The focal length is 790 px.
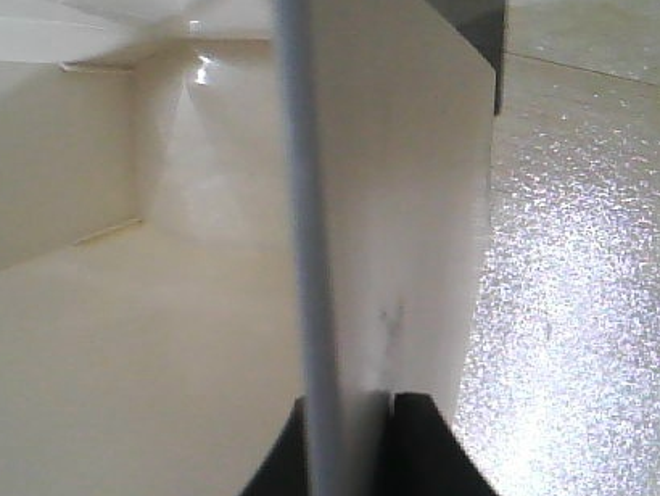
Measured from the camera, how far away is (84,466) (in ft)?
0.915

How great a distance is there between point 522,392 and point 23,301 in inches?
19.31

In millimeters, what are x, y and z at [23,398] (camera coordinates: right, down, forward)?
(-119, 59, 317)

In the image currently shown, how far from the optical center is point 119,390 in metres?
0.338

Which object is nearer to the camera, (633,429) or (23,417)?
(23,417)

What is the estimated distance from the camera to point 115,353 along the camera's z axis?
0.372 metres

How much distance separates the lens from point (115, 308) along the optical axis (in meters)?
0.421

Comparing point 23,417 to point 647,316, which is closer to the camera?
point 23,417

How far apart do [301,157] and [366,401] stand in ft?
0.141

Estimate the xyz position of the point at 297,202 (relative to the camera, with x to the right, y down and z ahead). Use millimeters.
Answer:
(-3, -5, 80)

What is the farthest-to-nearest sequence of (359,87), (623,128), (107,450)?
(623,128) → (107,450) → (359,87)

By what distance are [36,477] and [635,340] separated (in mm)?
584

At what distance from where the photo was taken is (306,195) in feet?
0.262

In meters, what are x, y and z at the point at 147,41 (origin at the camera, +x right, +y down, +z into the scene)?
(-0.105, -0.119, 0.467)

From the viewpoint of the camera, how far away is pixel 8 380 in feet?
1.083

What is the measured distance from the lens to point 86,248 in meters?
0.480

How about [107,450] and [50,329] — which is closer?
[107,450]

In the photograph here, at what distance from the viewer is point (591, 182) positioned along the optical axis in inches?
28.28

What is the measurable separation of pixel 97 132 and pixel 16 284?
0.393 feet

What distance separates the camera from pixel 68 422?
30.4cm

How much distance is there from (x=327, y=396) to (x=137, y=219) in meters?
0.465

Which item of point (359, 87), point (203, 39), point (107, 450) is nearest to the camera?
point (359, 87)

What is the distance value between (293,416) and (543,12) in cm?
68.6
